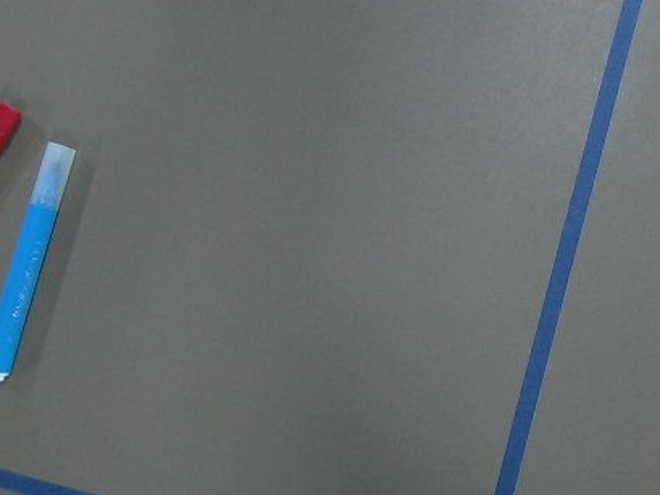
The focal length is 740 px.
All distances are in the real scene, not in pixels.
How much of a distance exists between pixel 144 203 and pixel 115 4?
0.380 feet

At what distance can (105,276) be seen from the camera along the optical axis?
0.420 m

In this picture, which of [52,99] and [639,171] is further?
[52,99]

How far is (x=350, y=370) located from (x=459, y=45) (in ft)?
0.626

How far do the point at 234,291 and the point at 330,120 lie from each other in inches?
4.29

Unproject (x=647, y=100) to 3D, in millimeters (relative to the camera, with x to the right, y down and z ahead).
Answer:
(177, -82, 408)

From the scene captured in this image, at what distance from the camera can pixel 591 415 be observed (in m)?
0.395

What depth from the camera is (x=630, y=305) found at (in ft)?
1.309

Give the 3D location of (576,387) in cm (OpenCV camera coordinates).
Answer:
(13.4, 7.7, 39.7)

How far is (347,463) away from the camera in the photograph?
1.320 ft

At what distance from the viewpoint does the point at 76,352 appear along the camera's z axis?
1.370ft

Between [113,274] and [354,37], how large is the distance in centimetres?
18.9

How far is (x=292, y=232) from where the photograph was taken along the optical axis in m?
0.415

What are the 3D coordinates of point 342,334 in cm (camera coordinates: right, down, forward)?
(0.7, 4.8, 40.8)

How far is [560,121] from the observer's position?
0.410 m

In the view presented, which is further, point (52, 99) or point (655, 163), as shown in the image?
point (52, 99)

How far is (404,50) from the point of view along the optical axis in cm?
41.9

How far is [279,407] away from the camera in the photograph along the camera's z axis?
407 mm

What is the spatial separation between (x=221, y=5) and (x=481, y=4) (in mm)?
147

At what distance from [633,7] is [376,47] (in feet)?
0.479
